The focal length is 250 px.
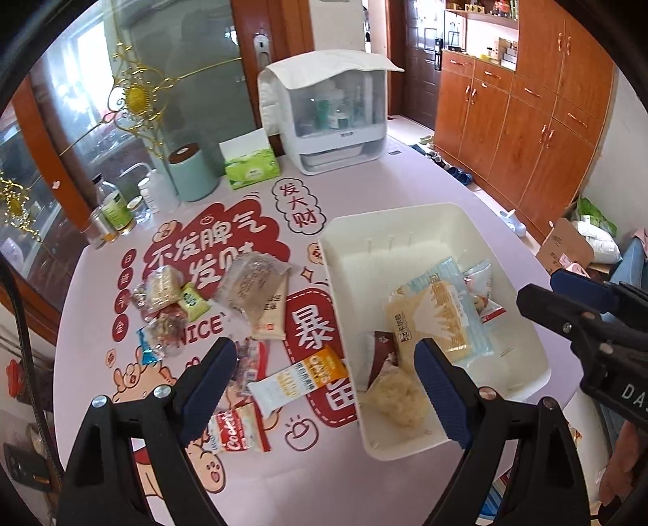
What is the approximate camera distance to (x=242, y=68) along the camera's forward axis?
17.77 inches

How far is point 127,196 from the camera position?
51.9cm

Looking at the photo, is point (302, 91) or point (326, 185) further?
point (326, 185)

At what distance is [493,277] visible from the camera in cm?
29.5

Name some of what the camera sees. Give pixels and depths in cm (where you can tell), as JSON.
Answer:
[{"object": "pink tabletop", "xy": [405, 182], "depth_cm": 53.6}, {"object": "large clear packet", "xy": [255, 291]}, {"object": "red-and-white packet", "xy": [239, 431], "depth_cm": 25.5}, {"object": "orange-and-white bar packet", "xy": [300, 380], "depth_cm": 28.8}]

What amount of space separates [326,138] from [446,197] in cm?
30.0

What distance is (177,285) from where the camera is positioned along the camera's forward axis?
0.385m

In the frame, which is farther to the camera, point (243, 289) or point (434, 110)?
point (434, 110)

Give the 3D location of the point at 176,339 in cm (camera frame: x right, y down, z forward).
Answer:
(-23.2, 10.3, 33.7)

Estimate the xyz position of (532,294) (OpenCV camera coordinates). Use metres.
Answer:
(0.111, 0.010, 0.097)

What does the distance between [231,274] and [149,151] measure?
50.3 centimetres

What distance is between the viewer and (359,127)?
49.9 cm

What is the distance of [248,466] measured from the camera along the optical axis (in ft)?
0.780

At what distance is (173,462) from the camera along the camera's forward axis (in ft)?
0.134

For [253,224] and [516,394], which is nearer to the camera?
[516,394]

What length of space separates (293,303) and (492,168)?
1903 mm

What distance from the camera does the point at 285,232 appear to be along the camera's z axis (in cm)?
46.6

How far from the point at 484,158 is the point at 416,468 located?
80.06 inches
